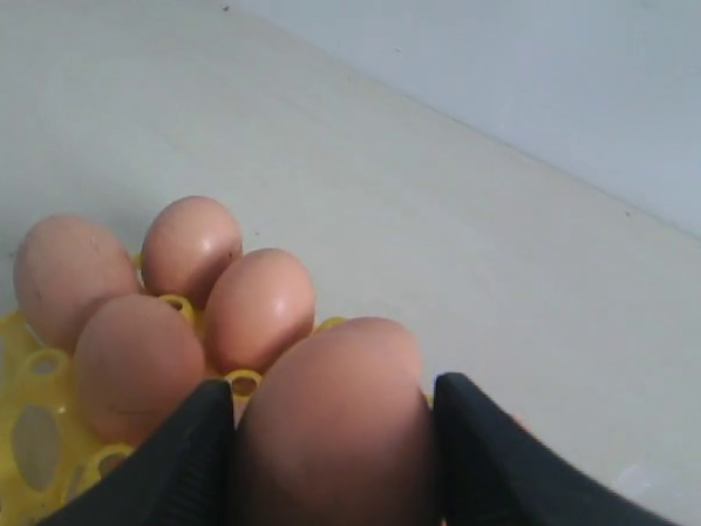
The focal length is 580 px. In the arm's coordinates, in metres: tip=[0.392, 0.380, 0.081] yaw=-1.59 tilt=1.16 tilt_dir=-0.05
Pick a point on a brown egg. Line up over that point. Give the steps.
Brown egg: at (332, 452)
Going straight down, the gripper lands at: (331, 421)
Error right in the picture ≈ -0.003 m
Error up in the picture ≈ -0.016 m
Picture right, in the arm's axes = (cos(yaw), sin(yaw)) = (cos(-1.59), sin(-1.59)) = (-0.019, -1.000)
Picture up, in the arm's axes = (-sin(yaw), cos(yaw)) = (1.000, -0.019)
Move = error right × picture right + error up × picture up = -0.003 × (-0.019, -1.000) + (-0.016) × (1.000, -0.019) = (-0.016, 0.003) m
Goal = tip + move = (0.392, 0.380) + (-0.016, 0.003) = (0.376, 0.383) m
Length of the move = √((-0.016)² + 0.003²) = 0.016 m
Lined up before moving (within 0.02 m)? 0.016 < 0.02, so yes
